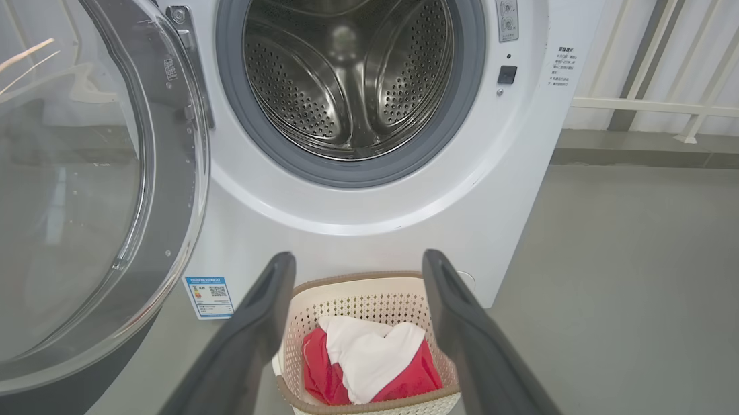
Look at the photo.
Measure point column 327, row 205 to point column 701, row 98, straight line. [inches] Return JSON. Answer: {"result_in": 76.5}
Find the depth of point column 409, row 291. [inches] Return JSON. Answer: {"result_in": 24.4}
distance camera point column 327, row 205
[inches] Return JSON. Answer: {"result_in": 21.7}
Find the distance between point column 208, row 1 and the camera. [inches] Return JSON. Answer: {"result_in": 15.4}
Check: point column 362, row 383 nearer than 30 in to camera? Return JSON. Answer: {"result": true}
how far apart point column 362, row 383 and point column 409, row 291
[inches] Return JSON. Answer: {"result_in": 8.4}
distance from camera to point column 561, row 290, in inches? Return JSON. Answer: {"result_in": 33.7}
